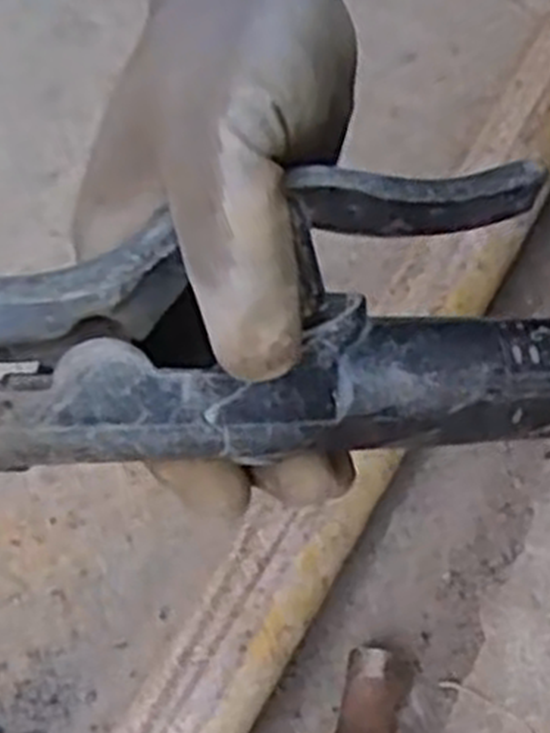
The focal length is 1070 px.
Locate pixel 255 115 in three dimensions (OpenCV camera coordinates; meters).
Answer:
(-0.004, -0.058, 0.256)

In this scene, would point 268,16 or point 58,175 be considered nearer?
point 268,16

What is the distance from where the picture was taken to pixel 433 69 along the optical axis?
26.20 inches

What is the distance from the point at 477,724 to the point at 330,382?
0.270 metres

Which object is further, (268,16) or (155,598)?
(155,598)

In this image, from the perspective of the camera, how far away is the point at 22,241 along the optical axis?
1.926 feet

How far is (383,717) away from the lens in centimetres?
46.5

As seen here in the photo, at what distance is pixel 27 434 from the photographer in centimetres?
25.2

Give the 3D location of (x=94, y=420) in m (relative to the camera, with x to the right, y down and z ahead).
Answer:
(-0.043, 0.013, 0.257)

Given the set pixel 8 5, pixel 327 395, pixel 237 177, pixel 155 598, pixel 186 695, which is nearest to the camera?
pixel 237 177

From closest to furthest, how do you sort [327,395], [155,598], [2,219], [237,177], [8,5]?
[237,177], [327,395], [155,598], [2,219], [8,5]

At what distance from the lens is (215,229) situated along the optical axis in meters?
0.249

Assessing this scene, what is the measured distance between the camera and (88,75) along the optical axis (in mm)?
635

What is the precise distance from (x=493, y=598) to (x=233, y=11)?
0.335 metres

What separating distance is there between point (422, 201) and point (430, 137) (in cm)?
37.0

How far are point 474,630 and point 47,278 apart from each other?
329mm

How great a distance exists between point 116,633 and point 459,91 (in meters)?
0.381

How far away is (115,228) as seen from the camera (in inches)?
11.38

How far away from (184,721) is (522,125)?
349 mm

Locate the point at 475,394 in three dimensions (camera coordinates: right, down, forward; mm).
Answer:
(54, 8, 288)

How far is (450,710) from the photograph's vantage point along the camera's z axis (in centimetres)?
49.0

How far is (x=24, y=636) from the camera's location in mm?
506
